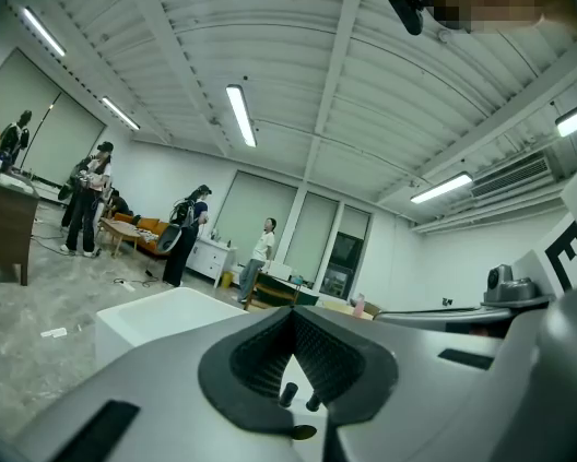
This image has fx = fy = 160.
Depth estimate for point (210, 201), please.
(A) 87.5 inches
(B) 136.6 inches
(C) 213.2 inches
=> B
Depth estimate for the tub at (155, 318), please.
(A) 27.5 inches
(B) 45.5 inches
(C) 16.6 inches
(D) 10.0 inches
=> A
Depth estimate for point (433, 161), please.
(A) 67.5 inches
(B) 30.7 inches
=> A
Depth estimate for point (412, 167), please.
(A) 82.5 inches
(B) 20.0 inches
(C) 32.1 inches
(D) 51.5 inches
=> A
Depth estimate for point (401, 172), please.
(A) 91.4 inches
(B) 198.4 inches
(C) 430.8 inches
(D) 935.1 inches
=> A
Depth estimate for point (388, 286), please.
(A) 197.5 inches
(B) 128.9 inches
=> B
